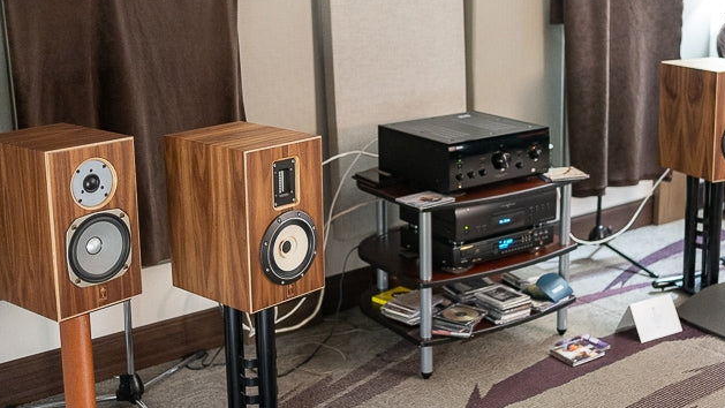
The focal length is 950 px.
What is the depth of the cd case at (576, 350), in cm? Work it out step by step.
Edge pixels: (554, 357), (606, 342)
Real span ~ 16.8 cm
Apparent span = sqrt((606 - 554)**2 + (357 - 342)**2) = 54 px
Depth = focal length * real span / apparent span = 950 * 16.8 / 54 = 295.6 cm
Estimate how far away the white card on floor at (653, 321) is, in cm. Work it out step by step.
Edge pixels: (615, 330), (677, 311)
Real span ~ 21.0 cm
Apparent span = sqrt((677 - 615)**2 + (330 - 311)**2) = 65 px
Depth = focal length * real span / apparent span = 950 * 21.0 / 65 = 306.9 cm
